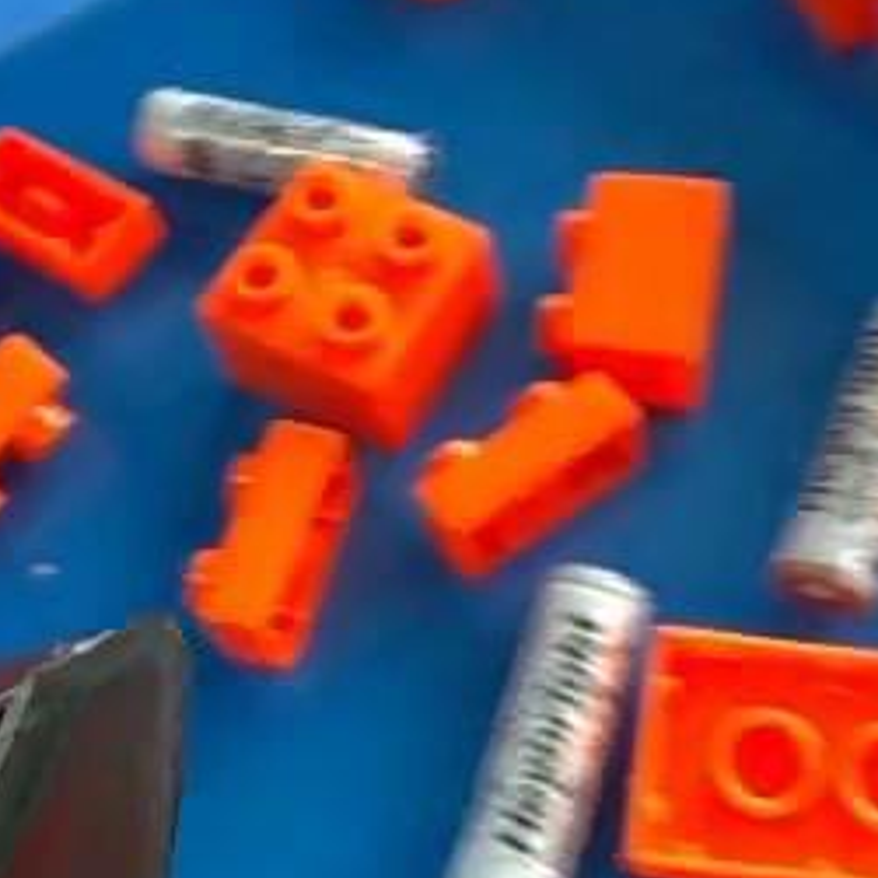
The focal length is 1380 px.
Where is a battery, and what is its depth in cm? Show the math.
Pixel: (512, 865)
Edge pixels: (496, 733), (603, 766)
Apparent size = √((603 - 496)² + (766 - 733)²) = 112 px
Actual size ≈ 1.3 cm
Depth = focal length × actual size / apparent size = 1380 × 1.3 / 112 = 16.0 cm
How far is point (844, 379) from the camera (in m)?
0.189
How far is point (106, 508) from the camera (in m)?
0.192
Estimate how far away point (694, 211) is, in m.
0.193
